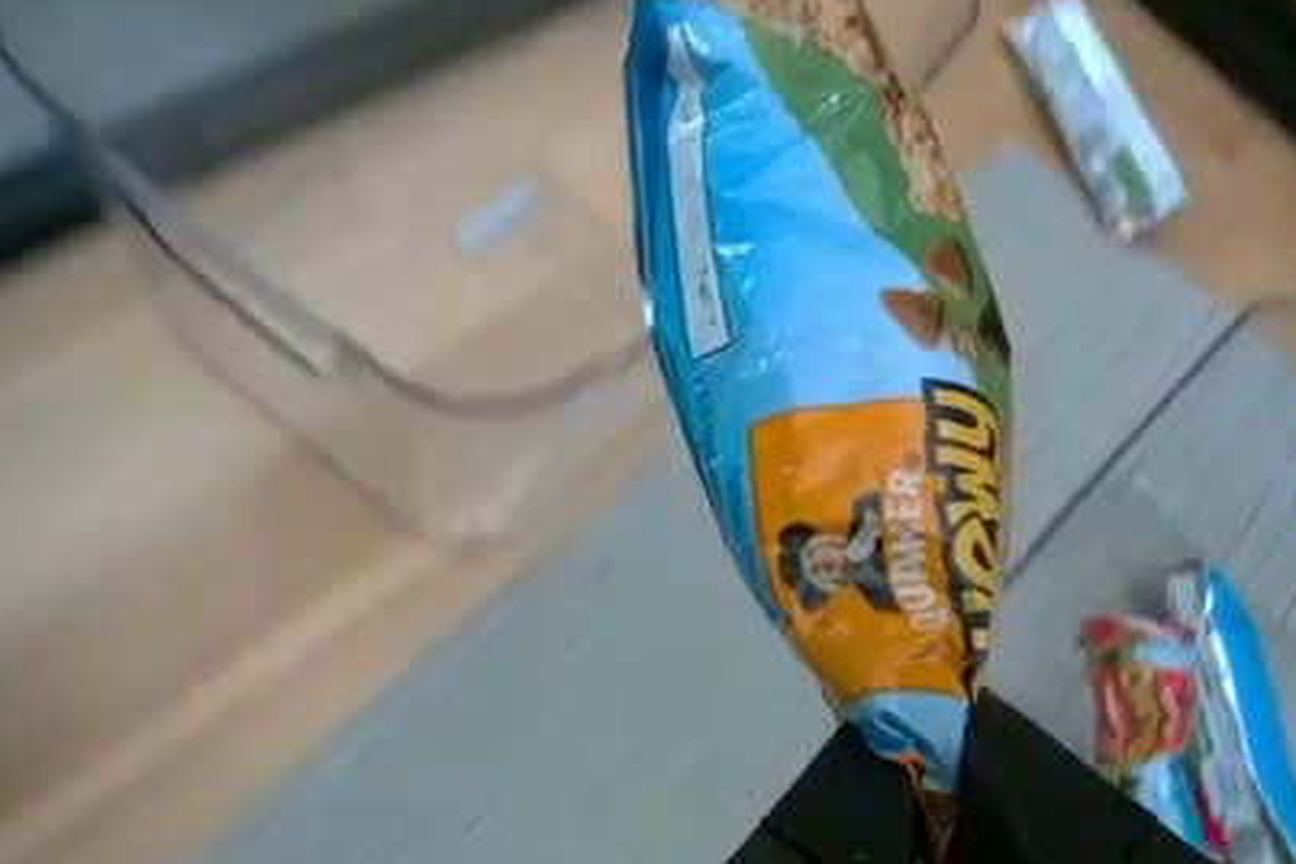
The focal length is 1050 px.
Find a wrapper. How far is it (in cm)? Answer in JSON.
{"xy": [823, 314], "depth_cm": 9.7}
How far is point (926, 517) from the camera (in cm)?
9.3
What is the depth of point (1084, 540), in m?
0.405
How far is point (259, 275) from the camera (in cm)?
35.1
